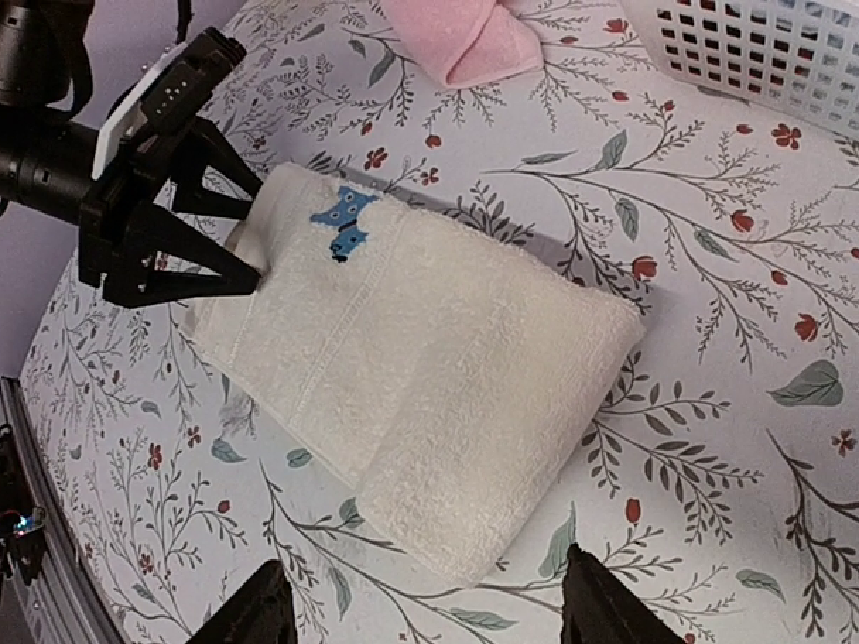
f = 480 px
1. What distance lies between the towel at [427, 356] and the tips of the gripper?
About 12.1 cm.
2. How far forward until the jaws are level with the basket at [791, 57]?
About 10.4 cm.
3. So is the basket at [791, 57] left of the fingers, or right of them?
Right.
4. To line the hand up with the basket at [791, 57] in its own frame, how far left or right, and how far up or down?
Right 14.9 cm, up 13.3 cm.
